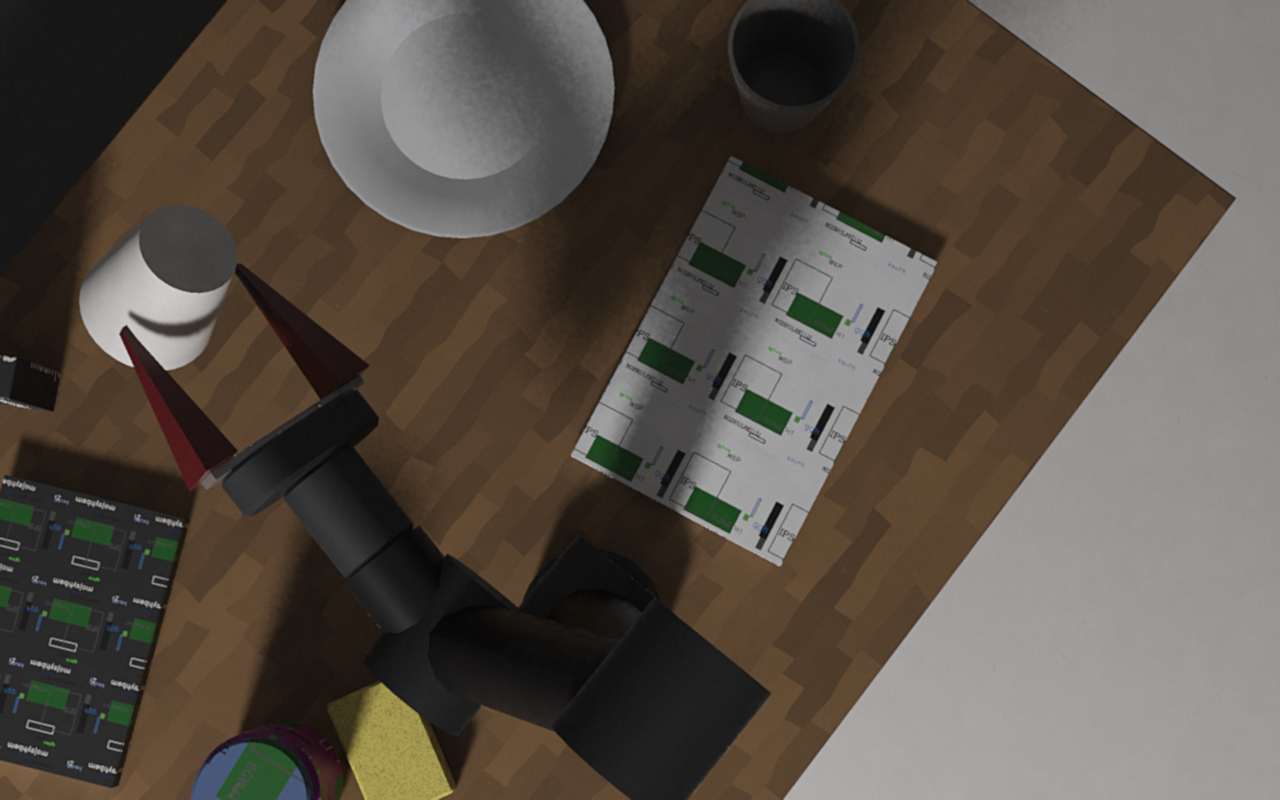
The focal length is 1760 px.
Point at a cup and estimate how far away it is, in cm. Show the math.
Position in the image: (161, 286)
Endpoints: (105, 351), (226, 230)
Span in the image = sqrt((226 - 105)**2 + (351 - 230)**2) = 171 px
Actual span ~ 10.7 cm
Depth = focal length * actual span / span in the image = 1760 * 10.7 / 171 = 110.1 cm
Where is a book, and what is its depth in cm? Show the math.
Position in the image: (754, 360)
Endpoints: (675, 510), (832, 209)
Span in the image = sqrt((832 - 675)**2 + (510 - 209)**2) = 339 px
Actual span ~ 24.3 cm
Depth = focal length * actual span / span in the image = 1760 * 24.3 / 339 = 126.2 cm
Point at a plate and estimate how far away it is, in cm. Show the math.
Position in the image: (463, 108)
Endpoints: (315, 119), (610, 119)
Span in the image = 610 - 315 = 295 px
Actual span ~ 21.1 cm
Depth = focal length * actual span / span in the image = 1760 * 21.1 / 295 = 125.9 cm
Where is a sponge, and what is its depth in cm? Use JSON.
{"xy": [390, 747], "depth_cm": 120.5}
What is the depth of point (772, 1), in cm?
119.2
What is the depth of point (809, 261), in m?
1.255
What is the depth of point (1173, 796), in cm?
204.6
